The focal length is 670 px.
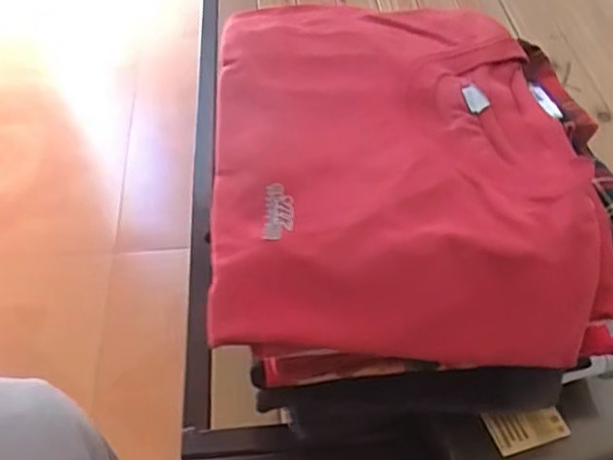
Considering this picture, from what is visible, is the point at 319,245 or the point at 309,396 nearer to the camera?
the point at 319,245

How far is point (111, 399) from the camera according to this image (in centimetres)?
98.7

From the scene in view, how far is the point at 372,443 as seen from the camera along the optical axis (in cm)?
47.1

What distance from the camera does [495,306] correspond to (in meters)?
0.360

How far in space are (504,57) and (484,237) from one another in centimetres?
21.2

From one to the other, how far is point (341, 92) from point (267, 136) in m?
0.080

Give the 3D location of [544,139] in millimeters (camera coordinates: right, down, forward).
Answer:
(156, -59, 440)

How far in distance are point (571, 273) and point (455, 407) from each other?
4.83 inches

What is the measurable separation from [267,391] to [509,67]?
30.5cm

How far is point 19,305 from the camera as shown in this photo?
1.057 metres

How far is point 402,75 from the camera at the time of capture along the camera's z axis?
49.7 centimetres

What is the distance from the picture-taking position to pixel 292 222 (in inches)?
15.15

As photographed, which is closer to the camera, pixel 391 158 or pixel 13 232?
pixel 391 158

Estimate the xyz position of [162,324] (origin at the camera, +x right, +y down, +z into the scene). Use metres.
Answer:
(-0.210, 0.137, 0.988)

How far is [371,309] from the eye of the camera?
360 millimetres

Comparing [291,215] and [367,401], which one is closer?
[291,215]

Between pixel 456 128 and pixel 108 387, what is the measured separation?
730mm

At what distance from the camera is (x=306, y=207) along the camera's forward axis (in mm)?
400

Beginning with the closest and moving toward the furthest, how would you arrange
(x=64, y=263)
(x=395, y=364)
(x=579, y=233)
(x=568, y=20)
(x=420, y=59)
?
(x=579, y=233)
(x=395, y=364)
(x=420, y=59)
(x=568, y=20)
(x=64, y=263)

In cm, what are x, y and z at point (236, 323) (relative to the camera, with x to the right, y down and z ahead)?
(-3.7, 4.9, 35.8)

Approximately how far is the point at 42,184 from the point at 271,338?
963 millimetres

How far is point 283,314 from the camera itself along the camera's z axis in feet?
1.172

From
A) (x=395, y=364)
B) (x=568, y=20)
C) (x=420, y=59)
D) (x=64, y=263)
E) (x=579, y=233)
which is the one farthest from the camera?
(x=64, y=263)
